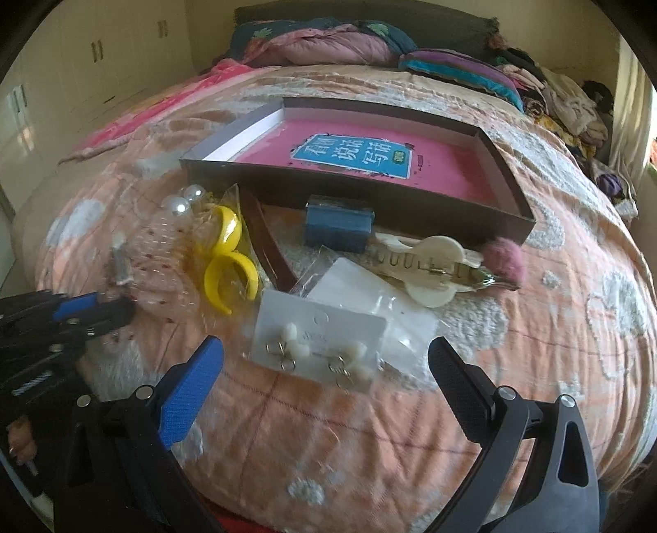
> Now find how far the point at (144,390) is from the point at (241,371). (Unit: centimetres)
6.9
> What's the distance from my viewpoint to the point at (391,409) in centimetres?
11.2
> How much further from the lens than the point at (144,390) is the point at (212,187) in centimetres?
13.9
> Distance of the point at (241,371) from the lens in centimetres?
12.6
